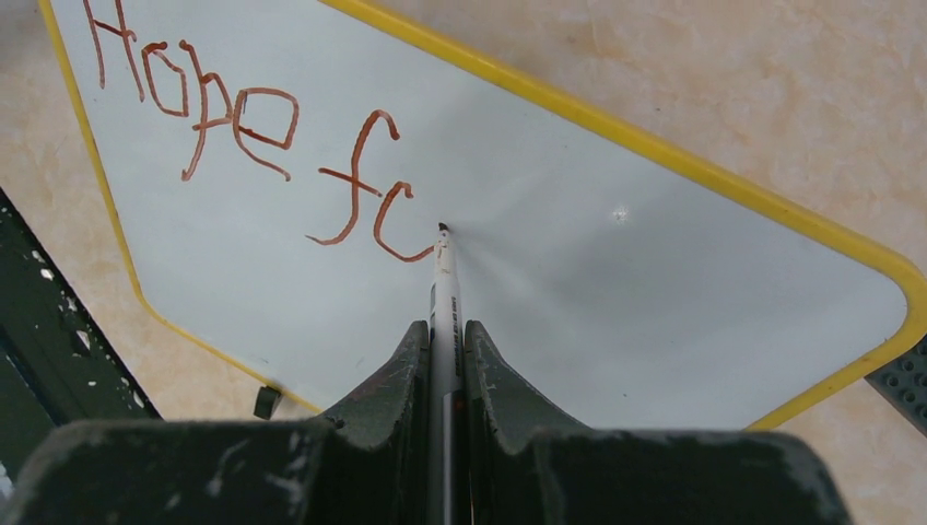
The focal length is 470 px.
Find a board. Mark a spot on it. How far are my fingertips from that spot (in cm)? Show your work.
Where the fingertips would meet: pixel (451, 331), depth ≈ 14.9 cm
Board: pixel (304, 130), depth ≈ 18.6 cm
Forward = object depth - fingertip depth = 18.6 - 14.9 = 3.7 cm
Right of the fingertips ≈ -5.9 cm
Down from the fingertips ≈ -7.4 cm
Straight-line distance = √(forward² + right² + down²) = √(3.7² + (-5.9)² + (-7.4)²) = 10.2 cm
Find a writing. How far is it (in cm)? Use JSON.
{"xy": [152, 49], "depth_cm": 19.0}
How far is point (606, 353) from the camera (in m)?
0.206
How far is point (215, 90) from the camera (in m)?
0.190
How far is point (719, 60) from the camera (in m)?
0.365
